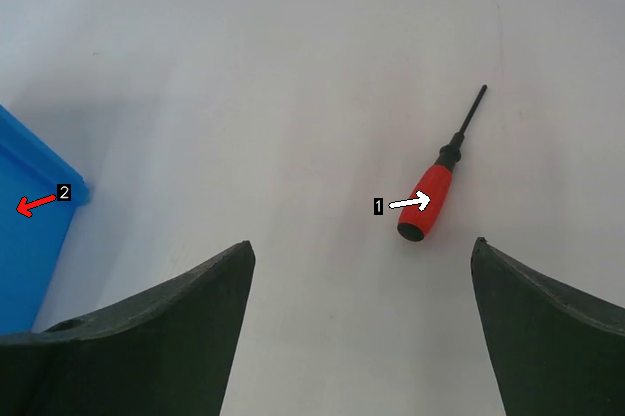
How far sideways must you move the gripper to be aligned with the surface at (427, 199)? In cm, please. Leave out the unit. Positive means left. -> -4.1
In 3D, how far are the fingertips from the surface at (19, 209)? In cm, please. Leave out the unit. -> 25.0
